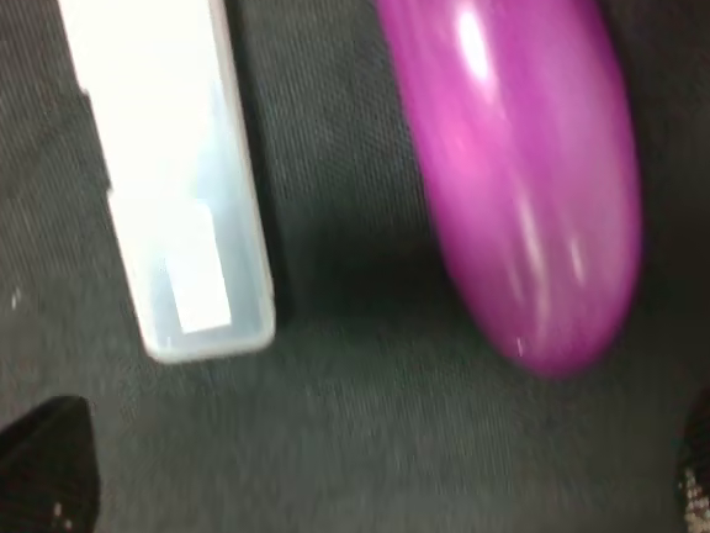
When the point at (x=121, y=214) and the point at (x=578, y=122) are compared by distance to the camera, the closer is the point at (x=578, y=122).
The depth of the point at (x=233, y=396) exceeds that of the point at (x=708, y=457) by 10.4 cm.
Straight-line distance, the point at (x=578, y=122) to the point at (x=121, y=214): 10.9 cm.
